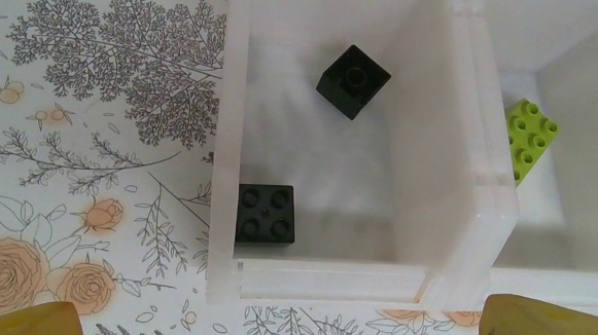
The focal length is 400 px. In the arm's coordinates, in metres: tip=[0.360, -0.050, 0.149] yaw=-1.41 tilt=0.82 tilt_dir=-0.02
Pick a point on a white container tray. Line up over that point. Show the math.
White container tray: pixel (407, 210)
Spot straight below the gripper: (234, 318)
Gap right in the picture ≈ 0.098 m
Gap up in the picture ≈ 0.058 m
Picture right, in the arm's axes = (cos(yaw), sin(yaw)) = (cos(-1.41), sin(-1.41)) = (0.160, -0.987)
Picture up, in the arm's axes = (-sin(yaw), cos(yaw)) = (0.987, 0.160)
Move = gap right × picture right + gap up × picture up = 0.098 × (0.160, -0.987) + 0.058 × (0.987, 0.160) = (0.073, -0.087) m
New position = tip + move = (0.360, -0.050) + (0.073, -0.087) = (0.433, -0.137) m
Distance to move = √(0.073² + (-0.087)²) = 0.114 m
Lined up before moving (within 0.02 m)? 0.114 ≥ 0.02, so no
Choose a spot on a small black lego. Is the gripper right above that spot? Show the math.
Small black lego: pixel (349, 83)
Spot straight below the gripper: (234, 318)
Gap right in the picture ≈ 0.065 m
Gap up in the picture ≈ 0.134 m
Picture right, in the arm's axes = (cos(yaw), sin(yaw)) = (cos(-1.41), sin(-1.41)) = (0.160, -0.987)
Picture up, in the arm's axes = (-sin(yaw), cos(yaw)) = (0.987, 0.160)
Move = gap right × picture right + gap up × picture up = 0.065 × (0.160, -0.987) + 0.134 × (0.987, 0.160) = (0.143, -0.043) m
New position = tip + move = (0.360, -0.050) + (0.143, -0.043) = (0.503, -0.093) m
Distance to move = √(0.143² + (-0.043)²) = 0.149 m
Lined up (within 0.02 m)? 0.149 ≥ 0.02, so no
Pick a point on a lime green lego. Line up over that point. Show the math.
Lime green lego: pixel (532, 131)
Spot straight below the gripper: (234, 318)
Gap right in the picture ≈ 0.187 m
Gap up in the picture ≈ 0.110 m
Picture right, in the arm's axes = (cos(yaw), sin(yaw)) = (cos(-1.41), sin(-1.41)) = (0.160, -0.987)
Picture up, in the arm's axes = (-sin(yaw), cos(yaw)) = (0.987, 0.160)
Move = gap right × picture right + gap up × picture up = 0.187 × (0.160, -0.987) + 0.110 × (0.987, 0.160) = (0.138, -0.167) m
New position = tip + move = (0.360, -0.050) + (0.138, -0.167) = (0.498, -0.217) m
Distance to move = √(0.138² + (-0.167)²) = 0.217 m
Lined up before moving (within 0.02 m)? 0.217 ≥ 0.02, so no
